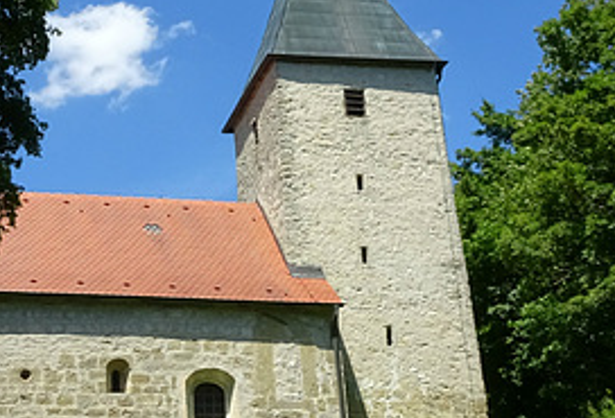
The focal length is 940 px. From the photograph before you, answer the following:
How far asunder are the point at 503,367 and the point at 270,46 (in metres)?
10.1

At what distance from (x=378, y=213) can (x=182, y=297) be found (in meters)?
5.49

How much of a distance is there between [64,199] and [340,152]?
6415mm

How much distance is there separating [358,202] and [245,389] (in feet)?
18.1

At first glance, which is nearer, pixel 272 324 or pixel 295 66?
pixel 272 324

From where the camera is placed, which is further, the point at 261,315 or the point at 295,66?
the point at 295,66

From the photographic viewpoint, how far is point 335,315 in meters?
19.0

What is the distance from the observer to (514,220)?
22.3m

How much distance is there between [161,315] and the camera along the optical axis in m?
17.9

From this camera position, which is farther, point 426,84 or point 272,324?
point 426,84

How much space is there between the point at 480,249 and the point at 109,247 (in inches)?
396

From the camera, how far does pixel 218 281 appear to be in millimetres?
18856

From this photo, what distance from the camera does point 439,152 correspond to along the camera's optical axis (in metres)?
22.4

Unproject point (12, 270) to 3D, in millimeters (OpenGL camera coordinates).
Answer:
(-5680, -1183, -17513)

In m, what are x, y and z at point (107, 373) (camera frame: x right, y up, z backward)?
(-3.73, -3.07, -17.14)

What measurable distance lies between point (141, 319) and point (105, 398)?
1.67 metres

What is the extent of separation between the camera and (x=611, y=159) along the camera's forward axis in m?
21.1

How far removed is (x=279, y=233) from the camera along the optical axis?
21.2m

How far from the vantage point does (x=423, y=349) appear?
20.4 metres

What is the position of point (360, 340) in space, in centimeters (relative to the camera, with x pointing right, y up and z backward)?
(108, -276, -2001)

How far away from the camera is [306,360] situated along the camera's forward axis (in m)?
18.5
